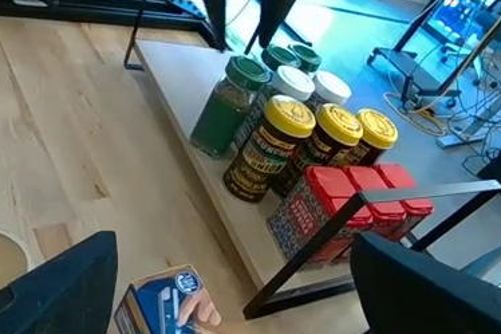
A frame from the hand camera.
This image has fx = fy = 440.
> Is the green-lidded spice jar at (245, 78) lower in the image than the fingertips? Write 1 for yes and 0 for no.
0
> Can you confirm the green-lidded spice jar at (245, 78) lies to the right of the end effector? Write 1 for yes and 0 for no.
1
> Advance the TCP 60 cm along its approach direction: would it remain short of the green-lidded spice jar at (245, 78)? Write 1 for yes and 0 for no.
0
